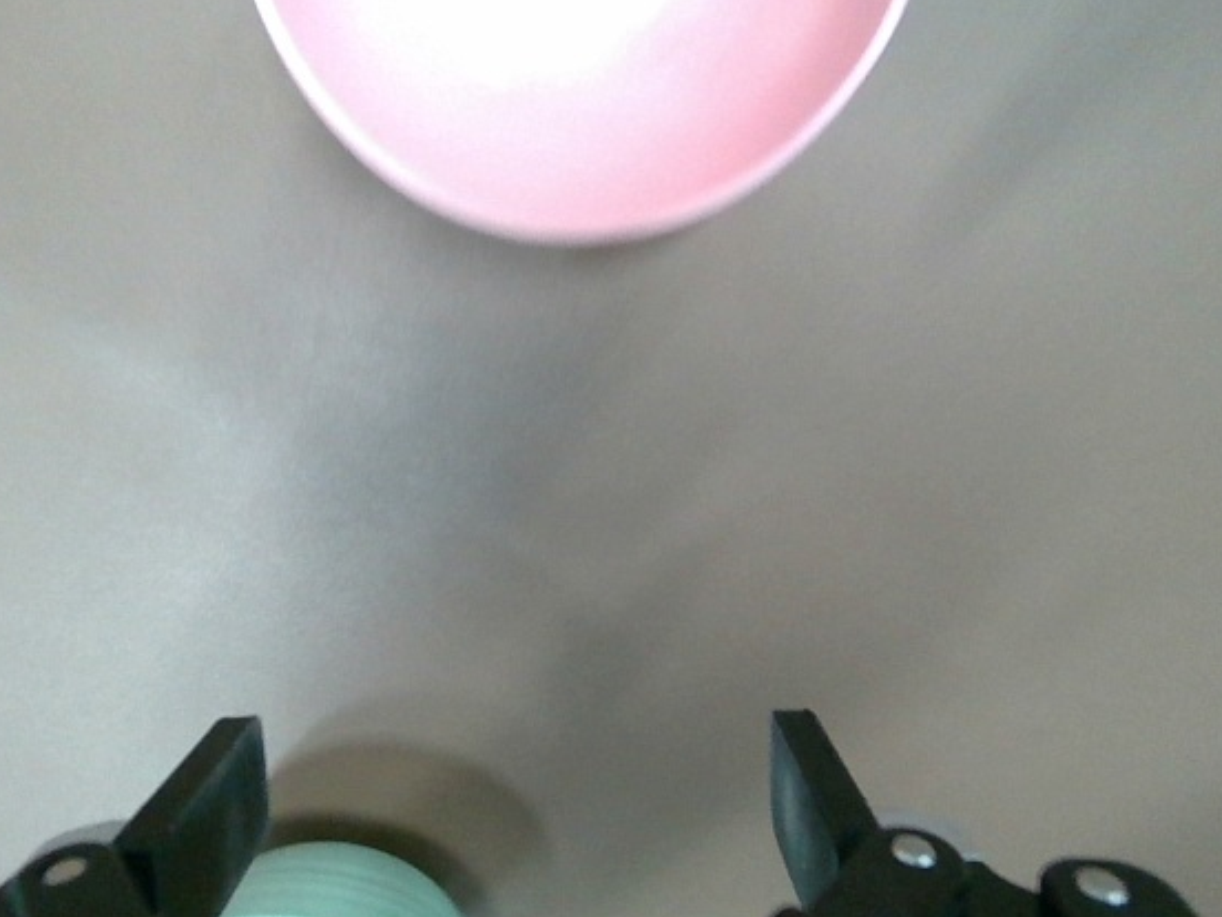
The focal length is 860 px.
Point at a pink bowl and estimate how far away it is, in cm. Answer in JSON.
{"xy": [574, 34], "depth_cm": 21.6}
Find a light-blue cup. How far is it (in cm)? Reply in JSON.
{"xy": [328, 900], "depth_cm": 31.1}
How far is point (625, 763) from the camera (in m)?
0.334
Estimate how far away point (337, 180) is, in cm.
24.2
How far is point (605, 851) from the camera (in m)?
0.356
